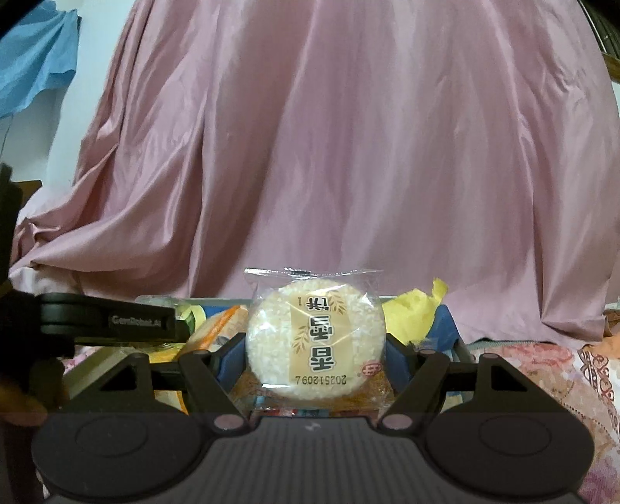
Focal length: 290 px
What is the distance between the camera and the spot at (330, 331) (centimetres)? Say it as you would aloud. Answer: thirteen centimetres
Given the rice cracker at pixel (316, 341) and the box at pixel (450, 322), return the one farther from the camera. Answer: the box
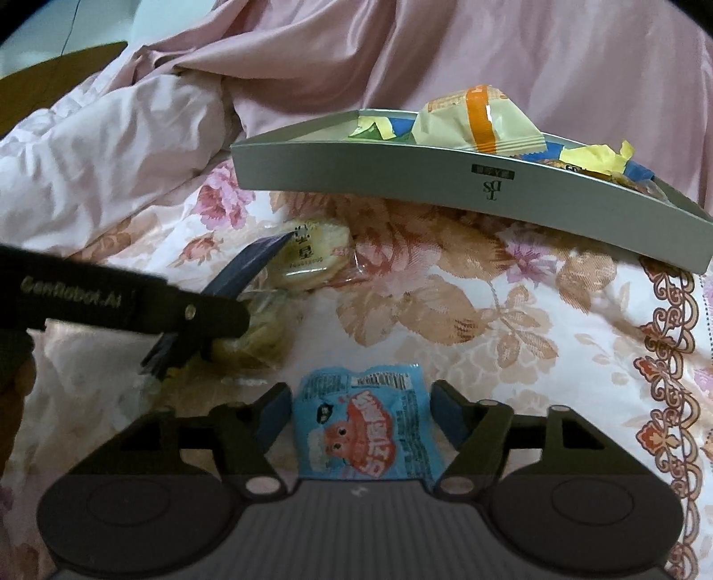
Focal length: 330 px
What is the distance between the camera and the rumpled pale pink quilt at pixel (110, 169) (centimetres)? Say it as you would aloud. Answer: twenty-eight centimetres
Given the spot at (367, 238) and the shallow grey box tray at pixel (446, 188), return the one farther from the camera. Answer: the spot at (367, 238)
